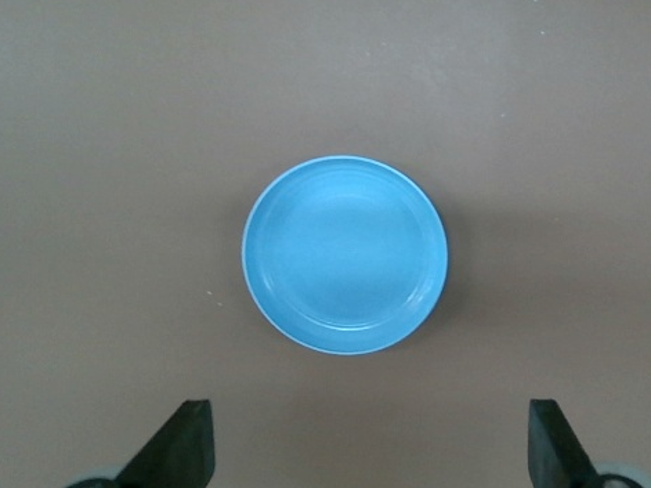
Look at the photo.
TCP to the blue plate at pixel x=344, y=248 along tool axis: 37.0 centimeters
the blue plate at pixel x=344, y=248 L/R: left
